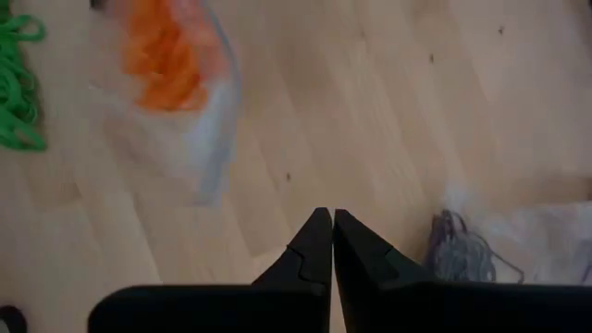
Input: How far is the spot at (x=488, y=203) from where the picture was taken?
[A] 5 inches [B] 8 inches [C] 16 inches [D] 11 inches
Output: [D] 11 inches
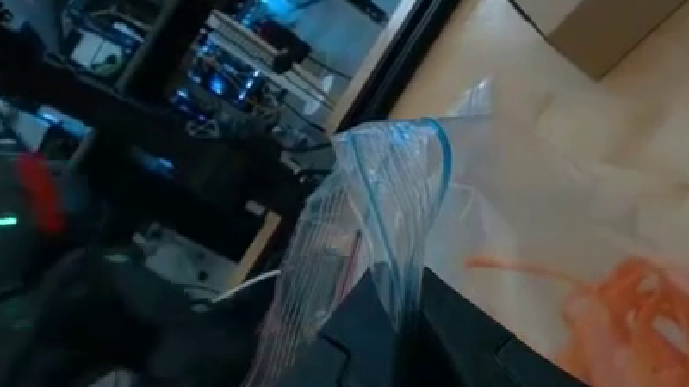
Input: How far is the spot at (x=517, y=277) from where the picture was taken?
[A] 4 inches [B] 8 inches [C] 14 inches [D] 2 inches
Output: [C] 14 inches
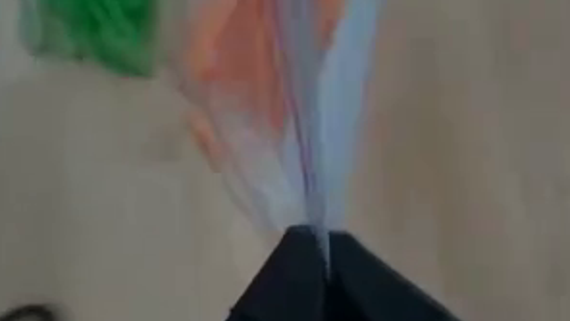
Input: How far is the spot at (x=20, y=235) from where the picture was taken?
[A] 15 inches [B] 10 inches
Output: [A] 15 inches
